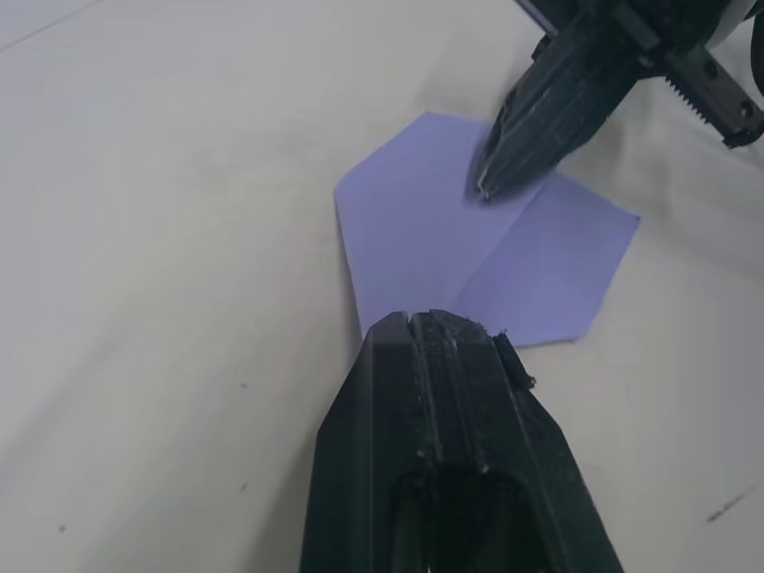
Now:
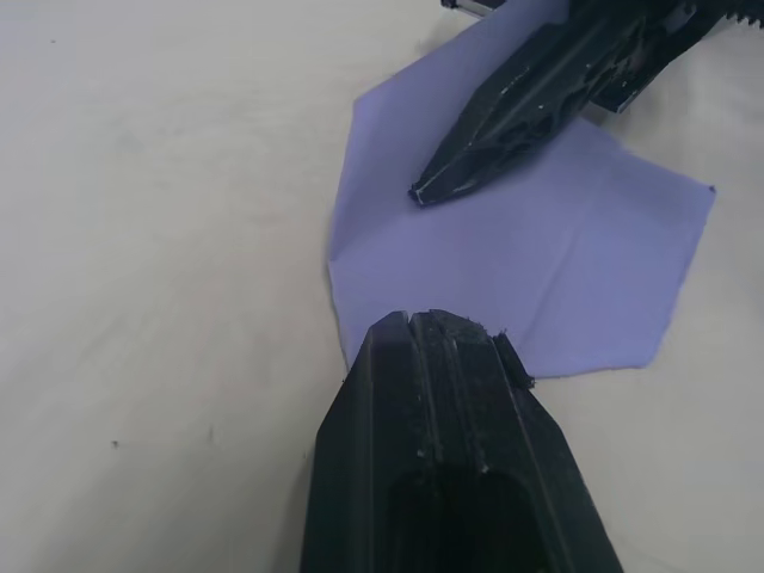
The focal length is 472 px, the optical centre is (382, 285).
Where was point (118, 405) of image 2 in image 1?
[227, 362]
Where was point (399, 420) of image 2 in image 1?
on the gripper
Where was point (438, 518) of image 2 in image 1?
on the gripper
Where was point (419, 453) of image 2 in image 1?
on the gripper
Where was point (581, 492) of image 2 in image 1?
on the gripper
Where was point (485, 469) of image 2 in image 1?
on the gripper
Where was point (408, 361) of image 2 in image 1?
on the gripper
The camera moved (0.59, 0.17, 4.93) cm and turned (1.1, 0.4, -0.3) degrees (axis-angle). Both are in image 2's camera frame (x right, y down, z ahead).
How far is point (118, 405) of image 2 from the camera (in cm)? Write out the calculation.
Match in image 1: (227, 362)
Lens distortion: small
With the camera's turn undone = (227, 362) rotated by (-1.1, -0.4, 0.3) degrees = (222, 371)
Parallax in x = 222 - 118 = 104 px
Pixels from centre = 222 - 382 = -160 px
Depth = (focal length * move right - pixels from centre * move ahead) / parallax = (472 * 0.59 - (-160) * 4.93) / 104 = (278.48 - (-788.8)) / 104 = 1067.28 / 104 = 10.3 cm
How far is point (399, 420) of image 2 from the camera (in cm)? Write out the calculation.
Match in image 1: it moves with the camera, so can't triangulate
Estimated depth ~ 6.0 cm
